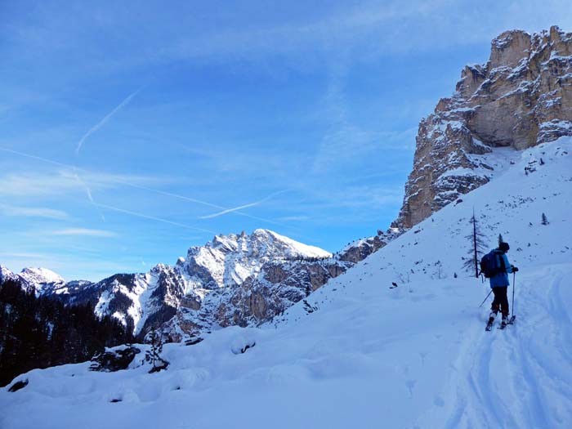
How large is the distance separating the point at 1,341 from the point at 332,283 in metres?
49.2

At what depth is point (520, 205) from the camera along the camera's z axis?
34.1m

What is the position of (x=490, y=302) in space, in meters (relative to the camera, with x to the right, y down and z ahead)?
(6.34, 2.73, 9.85)

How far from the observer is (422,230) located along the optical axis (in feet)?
140

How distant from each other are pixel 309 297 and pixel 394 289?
25760 millimetres

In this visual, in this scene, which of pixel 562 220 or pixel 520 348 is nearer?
pixel 520 348

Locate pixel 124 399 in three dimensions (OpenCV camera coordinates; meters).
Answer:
(-3.55, 4.06, 6.99)

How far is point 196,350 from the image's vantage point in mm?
10258

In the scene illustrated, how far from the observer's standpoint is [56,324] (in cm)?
6469

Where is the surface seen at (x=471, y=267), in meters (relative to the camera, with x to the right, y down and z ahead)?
(14.88, 4.27, 25.58)

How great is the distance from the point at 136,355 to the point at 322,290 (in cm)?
2728

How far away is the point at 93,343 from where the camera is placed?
201 ft

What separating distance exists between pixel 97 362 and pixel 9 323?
57.3m

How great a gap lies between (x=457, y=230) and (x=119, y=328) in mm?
77444

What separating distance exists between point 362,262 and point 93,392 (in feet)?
130

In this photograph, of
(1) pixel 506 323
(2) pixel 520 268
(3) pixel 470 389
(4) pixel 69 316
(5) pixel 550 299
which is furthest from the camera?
(4) pixel 69 316

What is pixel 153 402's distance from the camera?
6.25 m

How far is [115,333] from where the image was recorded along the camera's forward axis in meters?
72.0

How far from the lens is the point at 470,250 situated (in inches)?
1002

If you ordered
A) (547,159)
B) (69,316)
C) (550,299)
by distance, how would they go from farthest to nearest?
(69,316)
(547,159)
(550,299)

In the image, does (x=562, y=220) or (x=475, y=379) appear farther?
(x=562, y=220)

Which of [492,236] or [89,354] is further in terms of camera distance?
[89,354]

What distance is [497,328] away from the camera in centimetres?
742
